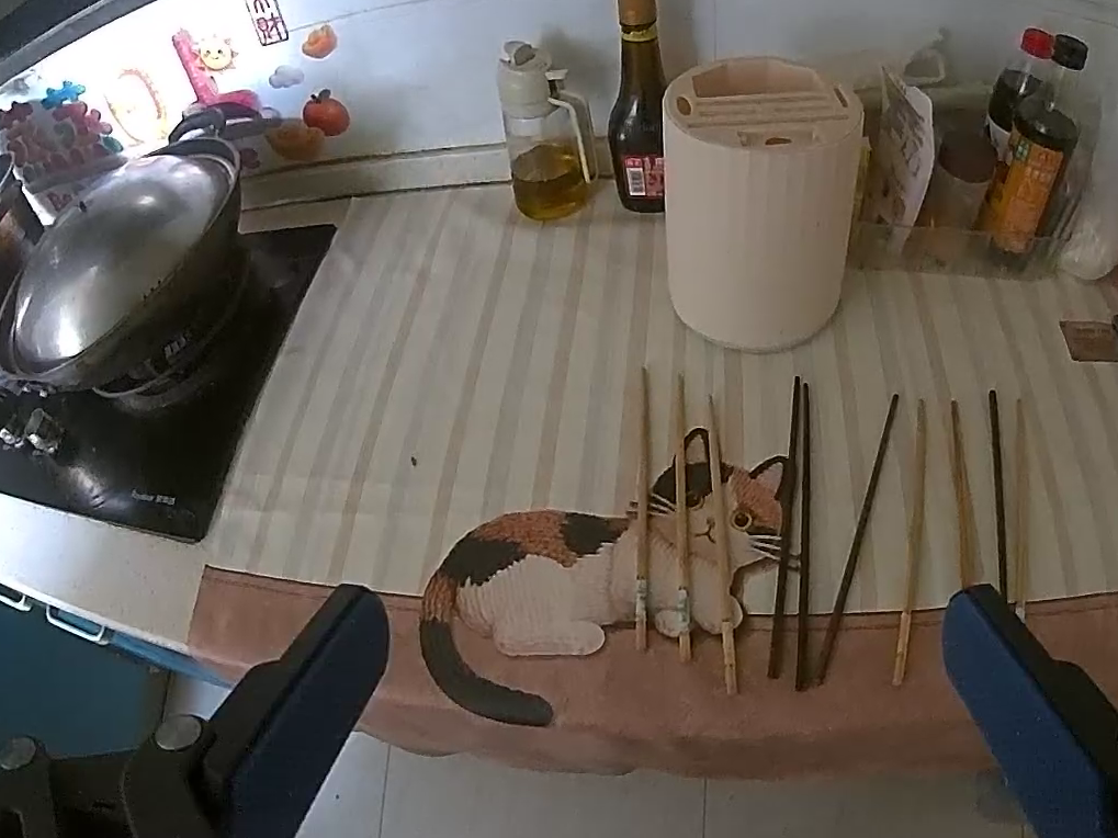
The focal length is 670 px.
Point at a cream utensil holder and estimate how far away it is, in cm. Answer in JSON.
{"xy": [755, 219], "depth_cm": 42.0}
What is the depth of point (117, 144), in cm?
61.6
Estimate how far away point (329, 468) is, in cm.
48.4
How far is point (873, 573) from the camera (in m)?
0.419
